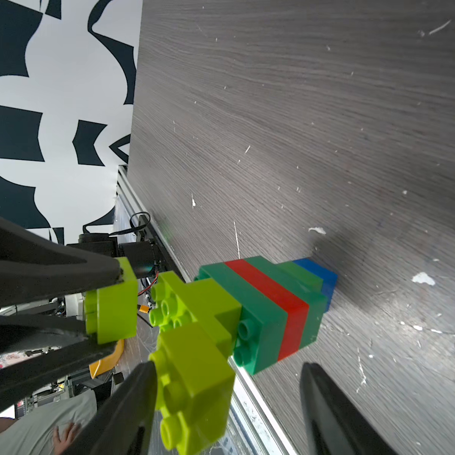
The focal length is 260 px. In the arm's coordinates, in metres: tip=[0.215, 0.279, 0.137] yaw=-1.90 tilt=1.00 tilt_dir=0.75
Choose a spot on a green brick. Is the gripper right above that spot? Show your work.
Green brick: pixel (262, 323)
Spot straight below the gripper: (390, 306)
Gap right in the image: about -0.024 m
Gap up in the image: about 0.002 m
Image right, in the arm's axes = (cos(yaw), sin(yaw)) = (cos(-1.90), sin(-1.90)) = (-0.323, -0.946)
Image up, in the arm's axes = (-sin(yaw), cos(yaw)) = (0.946, -0.323)
Move = gap right * image right + gap up * image up = -0.024 * (-0.323, -0.946) + 0.002 * (0.946, -0.323) = (0.010, 0.022) m
Target = tip + move = (0.215, 0.279) + (0.010, 0.022) = (0.225, 0.301) m
Distance to move = sqrt(0.010^2 + 0.022^2) = 0.024 m
Lined up (within 0.02 m)? 0.024 >= 0.02, so no
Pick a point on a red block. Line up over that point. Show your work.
Red block: pixel (270, 288)
Spot straight below the gripper: (390, 306)
Gap right in the image: about -0.044 m
Gap up in the image: about 0.011 m
Image right, in the arm's axes = (cos(yaw), sin(yaw)) = (cos(-1.90), sin(-1.90)) = (-0.323, -0.946)
Image up, in the arm's axes = (-sin(yaw), cos(yaw)) = (0.946, -0.323)
Move = gap right * image right + gap up * image up = -0.044 * (-0.323, -0.946) + 0.011 * (0.946, -0.323) = (0.025, 0.038) m
Target = tip + move = (0.215, 0.279) + (0.025, 0.038) = (0.240, 0.317) m
Distance to move = sqrt(0.025^2 + 0.038^2) = 0.045 m
Lined up before moving (within 0.02 m)? 0.045 >= 0.02, so no
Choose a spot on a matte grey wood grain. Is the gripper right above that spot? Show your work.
Matte grey wood grain: pixel (424, 143)
Spot straight below the gripper: (390, 306)
Gap right in the image: about 0.016 m
Gap up in the image: about 0.095 m
Image right, in the arm's axes = (cos(yaw), sin(yaw)) = (cos(-1.90), sin(-1.90)) = (-0.323, -0.946)
Image up, in the arm's axes = (-sin(yaw), cos(yaw)) = (0.946, -0.323)
Move = gap right * image right + gap up * image up = 0.016 * (-0.323, -0.946) + 0.095 * (0.946, -0.323) = (0.085, -0.046) m
Target = tip + move = (0.215, 0.279) + (0.085, -0.046) = (0.300, 0.233) m
Distance to move = sqrt(0.085^2 + (-0.046)^2) = 0.097 m
Lined up (within 0.02 m)? 0.097 >= 0.02, so no
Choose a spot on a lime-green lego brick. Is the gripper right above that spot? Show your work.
Lime-green lego brick: pixel (199, 300)
Spot straight below the gripper: (390, 306)
Gap right in the image: about -0.052 m
Gap up in the image: about 0.010 m
Image right, in the arm's axes = (cos(yaw), sin(yaw)) = (cos(-1.90), sin(-1.90)) = (-0.323, -0.946)
Image up, in the arm's axes = (-sin(yaw), cos(yaw)) = (0.946, -0.323)
Move = gap right * image right + gap up * image up = -0.052 * (-0.323, -0.946) + 0.010 * (0.946, -0.323) = (0.026, 0.046) m
Target = tip + move = (0.215, 0.279) + (0.026, 0.046) = (0.241, 0.325) m
Distance to move = sqrt(0.026^2 + 0.046^2) = 0.053 m
Lined up (within 0.02 m)? 0.053 >= 0.02, so no
